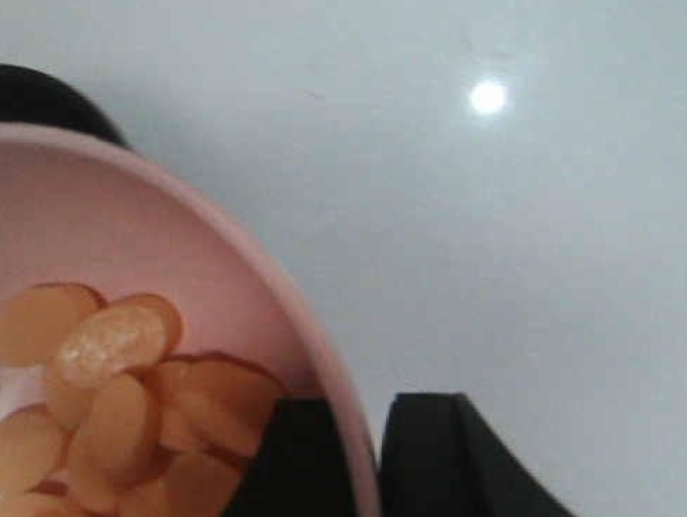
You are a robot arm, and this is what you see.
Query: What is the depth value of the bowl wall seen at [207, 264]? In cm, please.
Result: The depth is 14.0 cm.
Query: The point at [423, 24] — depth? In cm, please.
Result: About 33.1 cm.
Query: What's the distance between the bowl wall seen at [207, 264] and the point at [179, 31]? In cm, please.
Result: About 26.2 cm.
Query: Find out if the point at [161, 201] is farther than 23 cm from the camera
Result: nope
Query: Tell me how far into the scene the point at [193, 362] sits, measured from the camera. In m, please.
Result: Close to 0.155 m.
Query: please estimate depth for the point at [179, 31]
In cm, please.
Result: Its depth is about 36.5 cm.
